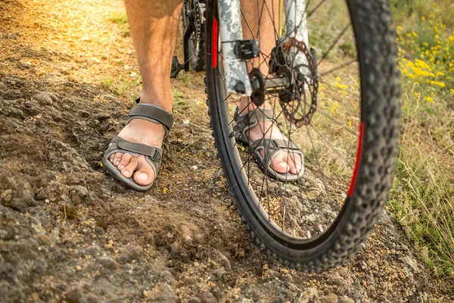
range to the sandal strap at (x=135, y=152) (feet): 4.8
the red stripe on rim at (x=356, y=161) distance from viewpoint (feet): 3.6
longest side of the red stripe on rim at (x=356, y=161) (feet): 0.4
the red stripe on rim at (x=356, y=161) to the sandal strap at (x=135, y=152) straight line (feet): 1.8
